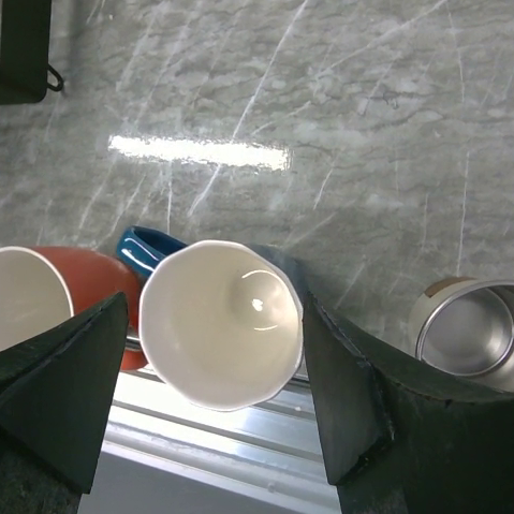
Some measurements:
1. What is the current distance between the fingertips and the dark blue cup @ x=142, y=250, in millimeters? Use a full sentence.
Right now, the dark blue cup @ x=142, y=250 is 87 millimeters from the gripper tips.
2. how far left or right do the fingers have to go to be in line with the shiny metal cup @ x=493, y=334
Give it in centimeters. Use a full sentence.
Seen from the wrist camera, the shiny metal cup @ x=493, y=334 is offset from the fingertips by 17.6 centimeters right.
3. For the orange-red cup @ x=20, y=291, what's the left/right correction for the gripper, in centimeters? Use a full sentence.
Seen from the wrist camera, the orange-red cup @ x=20, y=291 is offset from the fingertips by 13.9 centimeters left.
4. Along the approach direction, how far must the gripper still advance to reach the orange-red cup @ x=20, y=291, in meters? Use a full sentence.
The axial distance from the jaws to the orange-red cup @ x=20, y=291 is 0.084 meters.
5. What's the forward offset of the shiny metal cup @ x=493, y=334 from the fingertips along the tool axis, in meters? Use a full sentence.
The axial distance from the jaws to the shiny metal cup @ x=493, y=334 is 0.053 meters.
